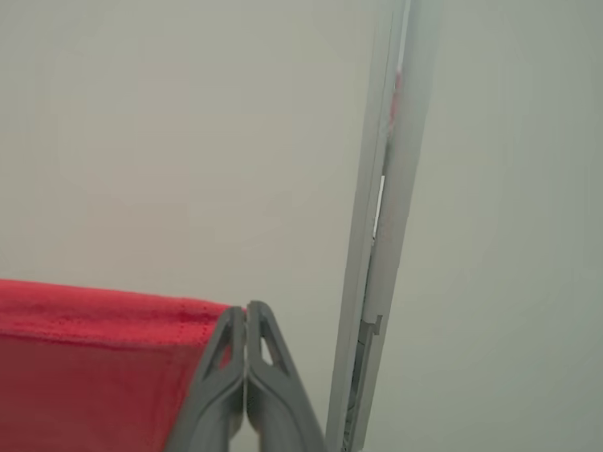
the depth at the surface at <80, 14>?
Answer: 0.420 m
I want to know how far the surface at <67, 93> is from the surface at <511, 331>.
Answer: 0.601 m
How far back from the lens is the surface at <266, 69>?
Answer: 0.458 m
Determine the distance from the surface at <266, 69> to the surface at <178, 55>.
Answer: 0.096 m
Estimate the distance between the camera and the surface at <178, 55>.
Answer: 0.441 m
